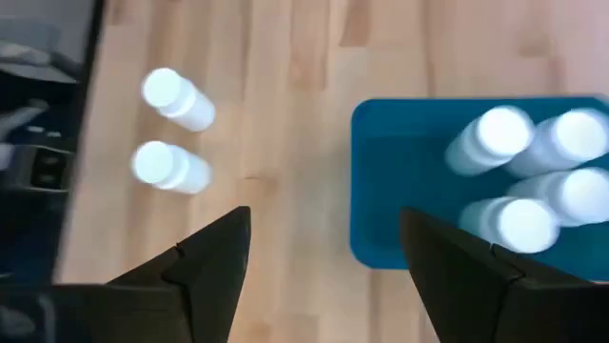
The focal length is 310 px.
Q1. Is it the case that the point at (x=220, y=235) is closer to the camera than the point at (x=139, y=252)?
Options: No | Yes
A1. Yes

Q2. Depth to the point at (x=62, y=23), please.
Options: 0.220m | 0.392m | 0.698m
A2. 0.392m

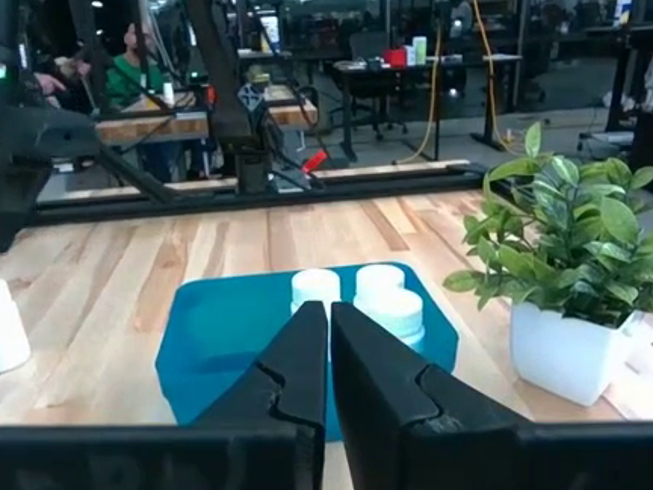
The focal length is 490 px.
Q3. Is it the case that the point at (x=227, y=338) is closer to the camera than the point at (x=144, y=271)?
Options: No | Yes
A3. Yes

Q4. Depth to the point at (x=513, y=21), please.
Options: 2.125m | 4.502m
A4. 4.502m

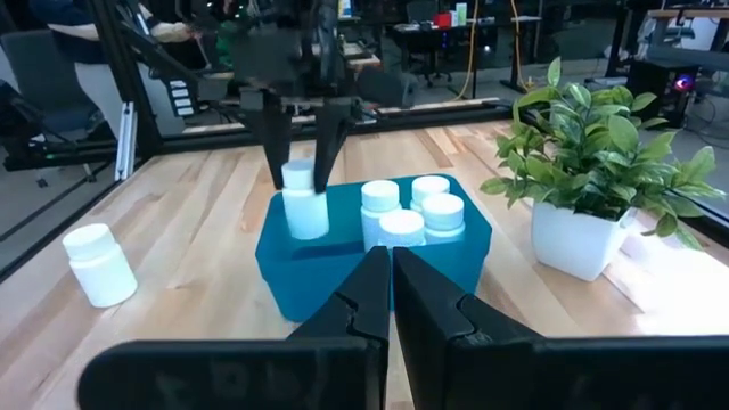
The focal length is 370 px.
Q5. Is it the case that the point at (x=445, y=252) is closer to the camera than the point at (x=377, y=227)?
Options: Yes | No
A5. Yes

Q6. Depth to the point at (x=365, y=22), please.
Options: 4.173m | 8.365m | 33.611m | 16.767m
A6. 4.173m

